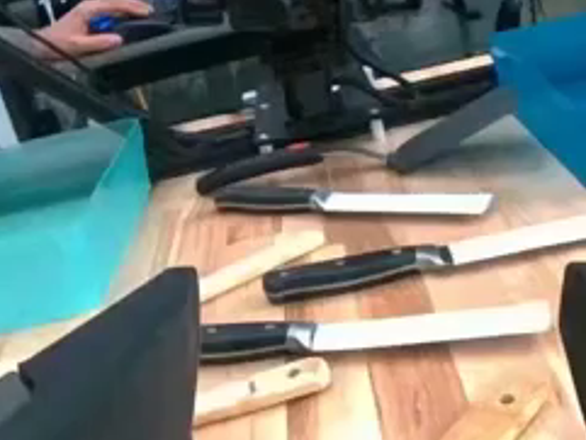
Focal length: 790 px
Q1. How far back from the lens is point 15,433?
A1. 6.4 centimetres

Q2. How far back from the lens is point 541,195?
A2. 53.4 centimetres

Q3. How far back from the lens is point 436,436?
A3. 34.8 centimetres

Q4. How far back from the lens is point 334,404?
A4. 38.5 centimetres

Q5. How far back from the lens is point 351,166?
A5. 66.2 centimetres

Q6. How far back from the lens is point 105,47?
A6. 114.0 centimetres

